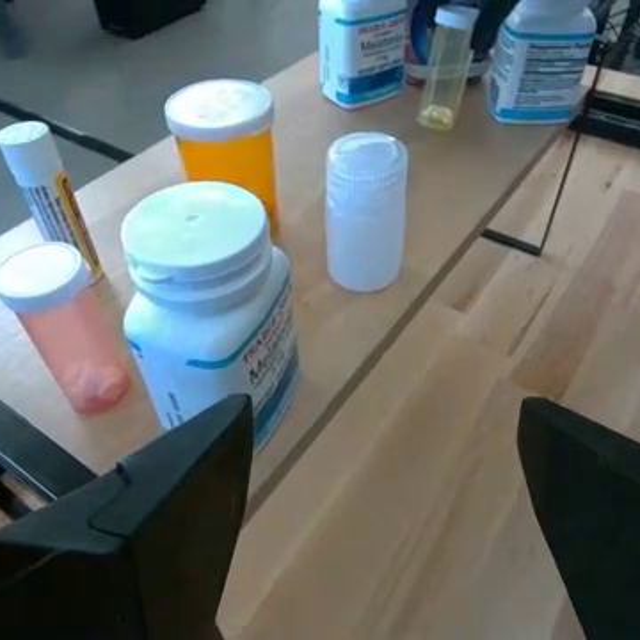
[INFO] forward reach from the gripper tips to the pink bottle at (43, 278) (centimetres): 7
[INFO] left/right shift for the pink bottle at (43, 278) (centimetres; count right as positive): -10
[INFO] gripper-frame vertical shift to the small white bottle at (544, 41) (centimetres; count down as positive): -10
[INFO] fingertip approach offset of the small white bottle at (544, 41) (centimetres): 27
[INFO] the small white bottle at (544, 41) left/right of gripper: right
